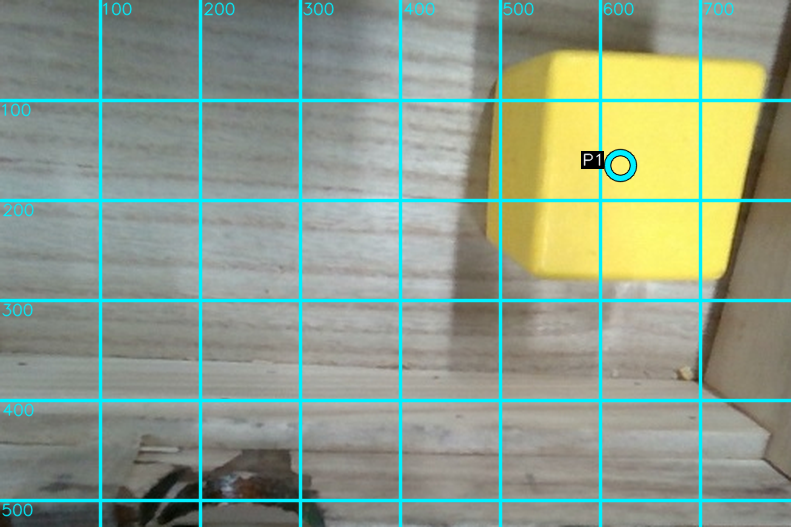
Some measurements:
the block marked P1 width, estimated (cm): 6
